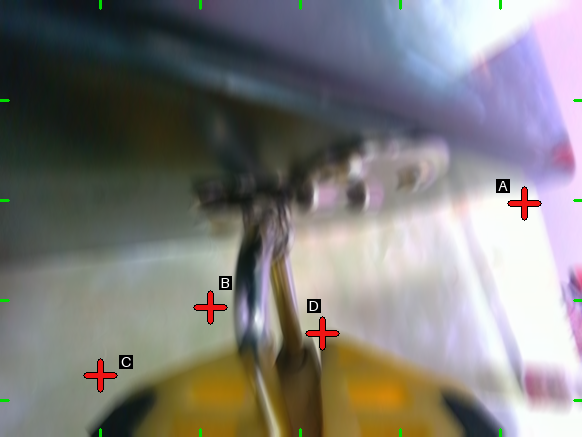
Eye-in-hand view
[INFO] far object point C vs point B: point B
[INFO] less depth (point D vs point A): point D
